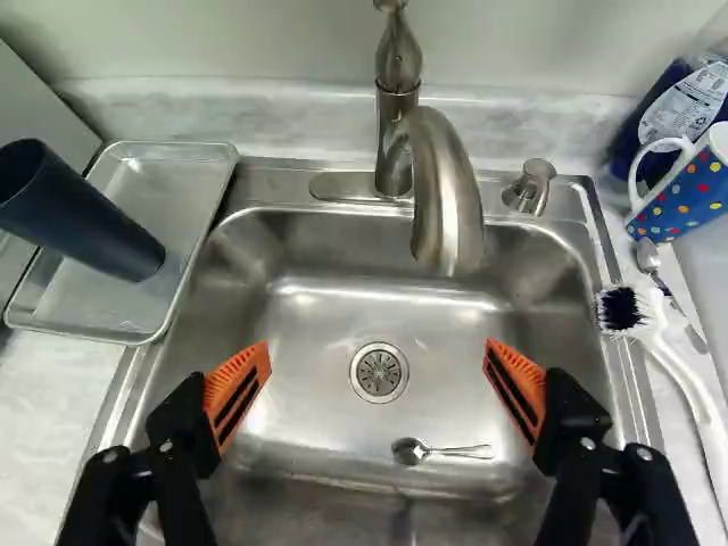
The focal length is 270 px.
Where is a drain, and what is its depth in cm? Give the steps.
Location: (380, 371)
Endpoints: (379, 342), (379, 403)
Apparent size = 403 - 342 = 61 px
Actual size: about 11.1 cm
Distance = focal length * actual size / apparent size = 270 * 11.1 / 61 = 49.1 cm
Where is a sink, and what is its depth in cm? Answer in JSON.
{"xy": [313, 330], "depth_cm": 55.1}
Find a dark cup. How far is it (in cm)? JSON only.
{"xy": [87, 217], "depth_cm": 27.4}
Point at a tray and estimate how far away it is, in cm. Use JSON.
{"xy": [170, 187], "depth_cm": 43.8}
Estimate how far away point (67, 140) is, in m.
0.382
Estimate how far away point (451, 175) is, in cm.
17.1
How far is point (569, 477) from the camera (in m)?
0.093
